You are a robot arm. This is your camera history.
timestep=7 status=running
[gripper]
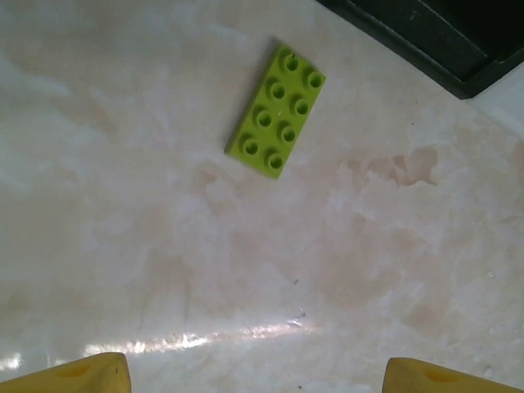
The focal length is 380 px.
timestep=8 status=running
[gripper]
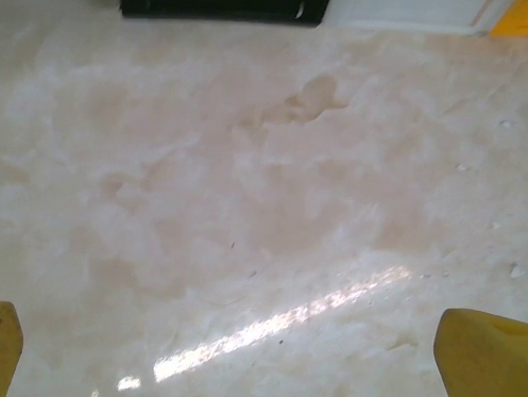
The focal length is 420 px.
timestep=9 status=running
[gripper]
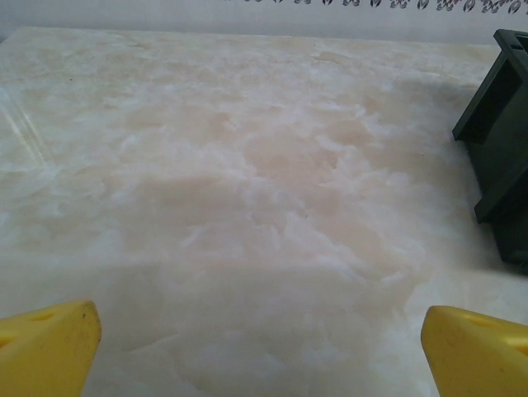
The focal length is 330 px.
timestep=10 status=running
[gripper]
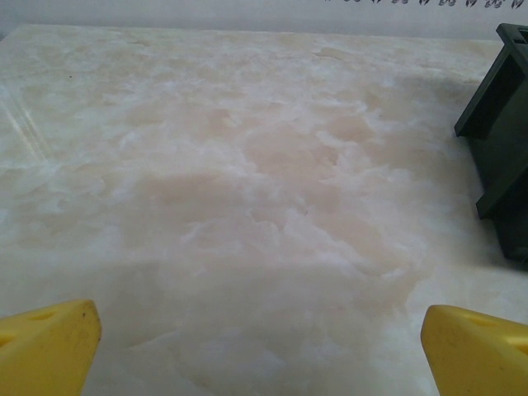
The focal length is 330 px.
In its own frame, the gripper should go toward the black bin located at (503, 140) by 164 mm right and 13 mm up.
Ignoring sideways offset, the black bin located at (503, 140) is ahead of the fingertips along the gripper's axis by 146 mm.
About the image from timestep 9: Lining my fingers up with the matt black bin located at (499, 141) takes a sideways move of 165 mm right.
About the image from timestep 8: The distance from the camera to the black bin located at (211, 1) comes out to 237 mm.
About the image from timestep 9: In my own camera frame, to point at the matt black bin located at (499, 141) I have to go up.
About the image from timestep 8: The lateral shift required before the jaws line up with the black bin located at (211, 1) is 10 mm left.
